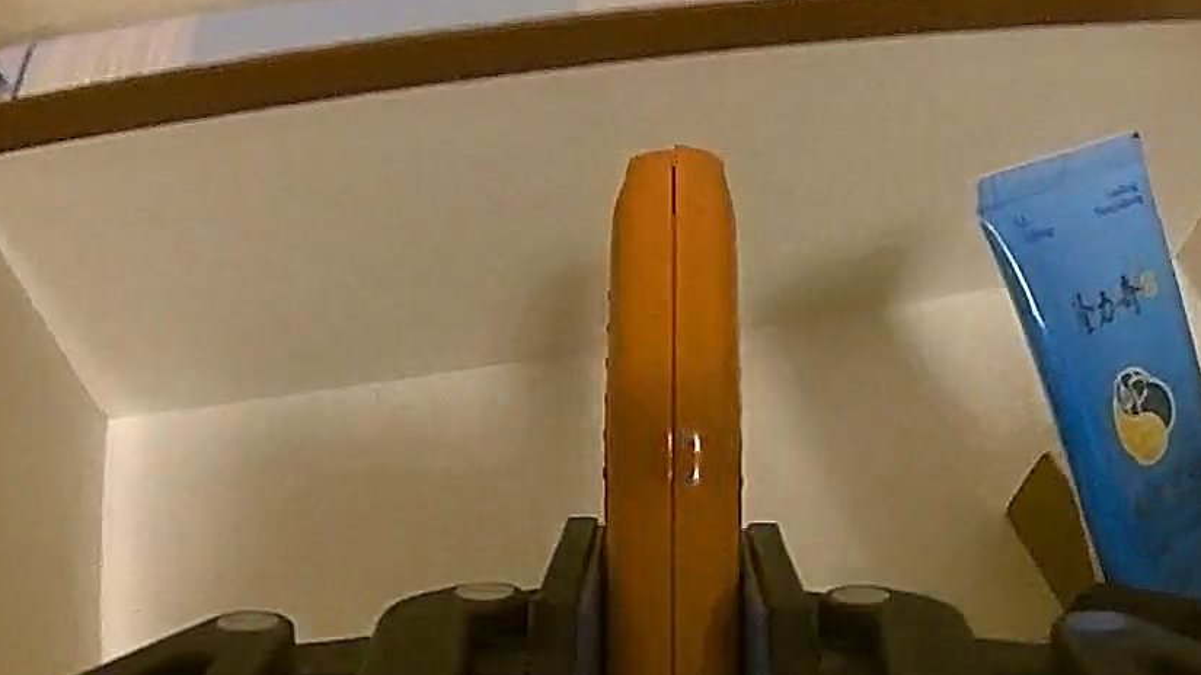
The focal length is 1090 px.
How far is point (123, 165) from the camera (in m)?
0.204
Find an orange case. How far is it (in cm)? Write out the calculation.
Position in the image: (671, 410)
Edges: (606, 495), (740, 495)
Span in pixels = 740 − 606 = 134 px
True span ≈ 1.7 cm
Depth = focal length × true span ÷ span in pixels = 1090 × 1.7 ÷ 134 = 13.8 cm
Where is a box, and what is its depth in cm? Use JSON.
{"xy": [267, 332], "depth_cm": 25.9}
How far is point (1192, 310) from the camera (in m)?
0.323
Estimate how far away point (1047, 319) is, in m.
0.175
